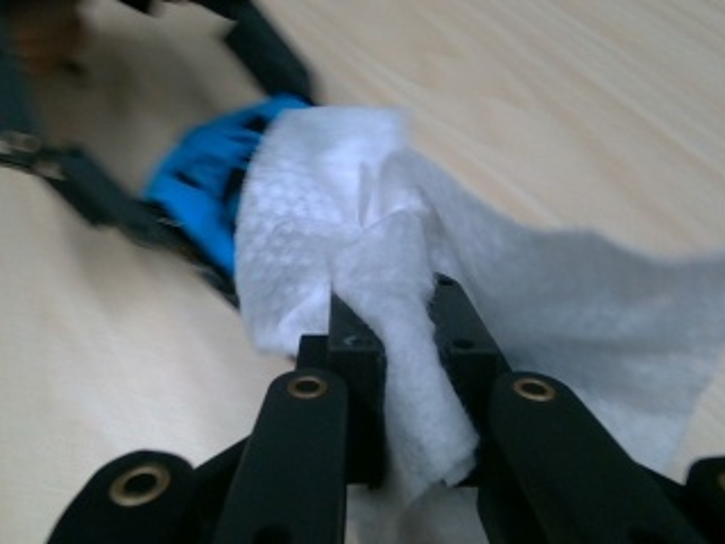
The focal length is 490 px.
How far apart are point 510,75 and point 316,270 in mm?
146

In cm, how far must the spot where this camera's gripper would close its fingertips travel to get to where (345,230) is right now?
2.0

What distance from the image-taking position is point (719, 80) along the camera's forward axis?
200mm

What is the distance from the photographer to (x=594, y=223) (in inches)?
6.57

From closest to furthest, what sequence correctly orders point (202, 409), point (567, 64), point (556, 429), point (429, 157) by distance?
point (556, 429), point (202, 409), point (429, 157), point (567, 64)

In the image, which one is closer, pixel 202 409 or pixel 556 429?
pixel 556 429

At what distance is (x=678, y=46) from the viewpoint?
211mm

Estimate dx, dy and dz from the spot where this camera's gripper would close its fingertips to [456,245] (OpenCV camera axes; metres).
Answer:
(0.018, -0.013, 0.003)

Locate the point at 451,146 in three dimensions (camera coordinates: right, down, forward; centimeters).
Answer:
(3.3, -4.7, 18.6)

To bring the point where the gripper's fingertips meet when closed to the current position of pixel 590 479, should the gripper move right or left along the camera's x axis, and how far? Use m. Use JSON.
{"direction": "right", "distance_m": 0.020}

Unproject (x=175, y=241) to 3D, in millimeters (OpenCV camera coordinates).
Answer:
(-54, -9, 141)

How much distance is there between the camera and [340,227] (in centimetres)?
12.0

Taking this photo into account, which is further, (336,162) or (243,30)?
(243,30)

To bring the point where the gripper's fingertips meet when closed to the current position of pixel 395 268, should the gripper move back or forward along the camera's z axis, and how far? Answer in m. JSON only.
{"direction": "back", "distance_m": 0.018}

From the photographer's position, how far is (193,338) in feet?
0.487

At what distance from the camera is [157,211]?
0.475 feet

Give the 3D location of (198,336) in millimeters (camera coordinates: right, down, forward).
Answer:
(-50, 20, 149)

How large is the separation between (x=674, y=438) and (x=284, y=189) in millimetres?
108

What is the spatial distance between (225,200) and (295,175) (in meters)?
0.025

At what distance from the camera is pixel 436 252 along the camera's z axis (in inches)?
4.40

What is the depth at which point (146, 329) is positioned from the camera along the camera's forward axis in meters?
0.150

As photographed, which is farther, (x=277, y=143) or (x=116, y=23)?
(x=116, y=23)

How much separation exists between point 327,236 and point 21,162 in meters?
0.087

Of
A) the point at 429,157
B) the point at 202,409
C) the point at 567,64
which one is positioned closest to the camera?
the point at 202,409

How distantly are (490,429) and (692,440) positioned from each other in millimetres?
78

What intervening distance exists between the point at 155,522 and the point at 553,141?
18.1 cm

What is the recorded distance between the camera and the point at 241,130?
165 mm
